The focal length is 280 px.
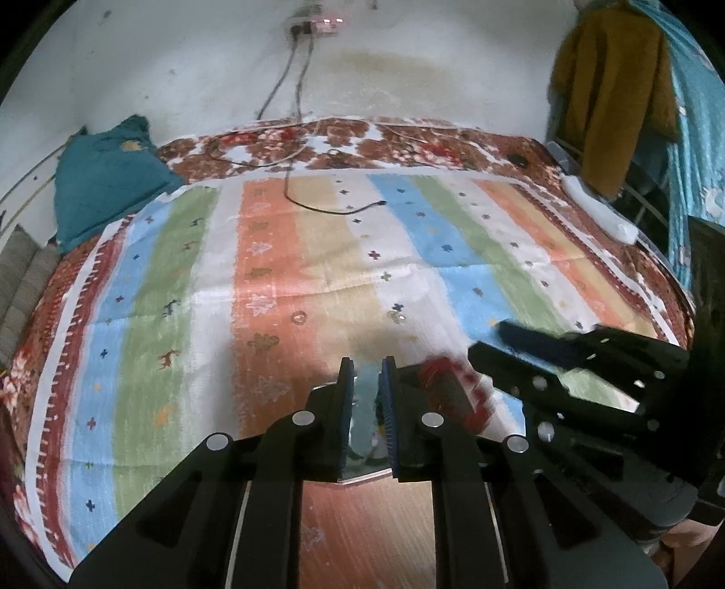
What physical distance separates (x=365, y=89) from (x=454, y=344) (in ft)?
3.097

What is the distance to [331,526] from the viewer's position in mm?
193

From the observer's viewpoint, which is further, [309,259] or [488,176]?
[488,176]

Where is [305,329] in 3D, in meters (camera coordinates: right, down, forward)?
(-0.080, 0.040, 0.353)

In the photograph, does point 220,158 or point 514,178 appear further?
point 514,178

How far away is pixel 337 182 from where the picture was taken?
0.635 m

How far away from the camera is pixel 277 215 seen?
1.688 ft

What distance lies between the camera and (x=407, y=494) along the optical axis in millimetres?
225

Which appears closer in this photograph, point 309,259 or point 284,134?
point 309,259

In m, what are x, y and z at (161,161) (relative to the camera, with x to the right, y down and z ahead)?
(-0.620, -0.413, 0.591)

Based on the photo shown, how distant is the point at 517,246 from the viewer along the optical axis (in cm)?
54.9

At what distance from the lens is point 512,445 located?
2.43 inches

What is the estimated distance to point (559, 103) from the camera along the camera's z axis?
2.763ft

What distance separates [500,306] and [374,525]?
1.195 ft

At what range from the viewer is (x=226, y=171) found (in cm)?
64.6

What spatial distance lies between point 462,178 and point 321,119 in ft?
1.749

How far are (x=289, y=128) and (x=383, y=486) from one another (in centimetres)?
101.1

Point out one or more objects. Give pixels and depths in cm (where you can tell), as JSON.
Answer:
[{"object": "white power strip", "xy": [598, 209], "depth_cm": 74.3}, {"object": "teal pillow", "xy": [104, 177]}, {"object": "striped cloth", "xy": [272, 272], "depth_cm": 41.3}, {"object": "black charger cable", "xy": [338, 214]}, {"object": "pale blue bangle", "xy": [363, 408]}]
